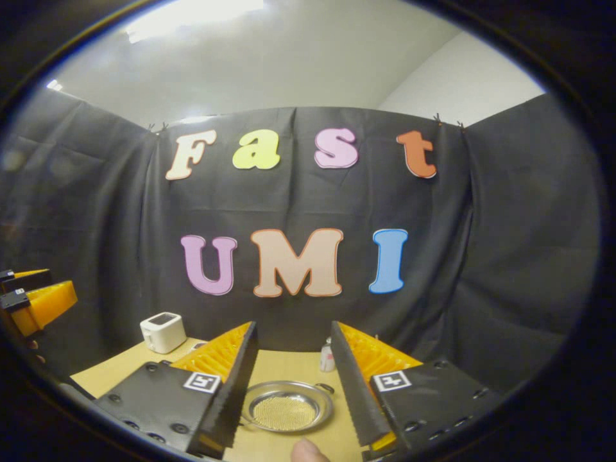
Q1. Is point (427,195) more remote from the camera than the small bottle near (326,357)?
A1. Yes

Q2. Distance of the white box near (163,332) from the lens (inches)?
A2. 23.1 in

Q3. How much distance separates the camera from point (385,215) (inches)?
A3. 32.4 in

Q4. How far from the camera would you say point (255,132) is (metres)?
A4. 0.859 m

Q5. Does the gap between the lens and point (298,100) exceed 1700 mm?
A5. No

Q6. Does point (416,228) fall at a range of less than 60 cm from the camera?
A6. No

